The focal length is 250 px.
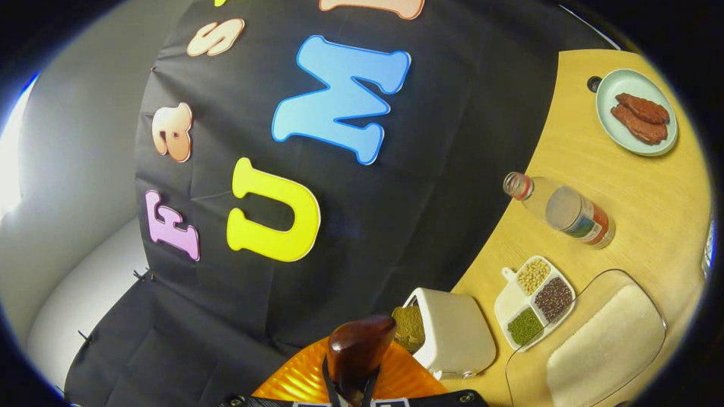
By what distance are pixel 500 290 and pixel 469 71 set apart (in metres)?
0.593

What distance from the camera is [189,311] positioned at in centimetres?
73.5

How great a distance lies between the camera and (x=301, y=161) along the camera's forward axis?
63.5 cm

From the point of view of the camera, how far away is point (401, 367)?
0.088 metres

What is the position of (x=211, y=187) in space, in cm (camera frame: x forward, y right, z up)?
(69.0, -48.7, 7.3)

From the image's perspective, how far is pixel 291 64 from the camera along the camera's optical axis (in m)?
0.548

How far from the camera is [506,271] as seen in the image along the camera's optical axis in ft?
1.469

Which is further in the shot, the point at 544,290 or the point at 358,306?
the point at 358,306

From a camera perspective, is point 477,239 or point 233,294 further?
point 233,294

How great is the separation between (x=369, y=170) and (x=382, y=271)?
33.9 cm

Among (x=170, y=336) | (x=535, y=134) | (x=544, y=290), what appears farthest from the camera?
(x=170, y=336)

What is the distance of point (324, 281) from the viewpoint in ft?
2.400

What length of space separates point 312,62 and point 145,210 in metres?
0.934

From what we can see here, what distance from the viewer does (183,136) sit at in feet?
2.143

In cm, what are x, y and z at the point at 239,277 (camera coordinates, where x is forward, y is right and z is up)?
(75.5, -43.9, -29.0)

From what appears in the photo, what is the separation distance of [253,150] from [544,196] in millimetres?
684

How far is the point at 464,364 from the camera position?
31.0 centimetres
